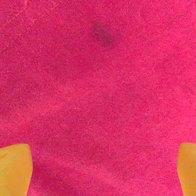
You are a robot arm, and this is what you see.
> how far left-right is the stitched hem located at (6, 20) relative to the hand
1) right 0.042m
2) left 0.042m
2)
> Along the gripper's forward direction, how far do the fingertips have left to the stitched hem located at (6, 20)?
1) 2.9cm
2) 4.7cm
1)
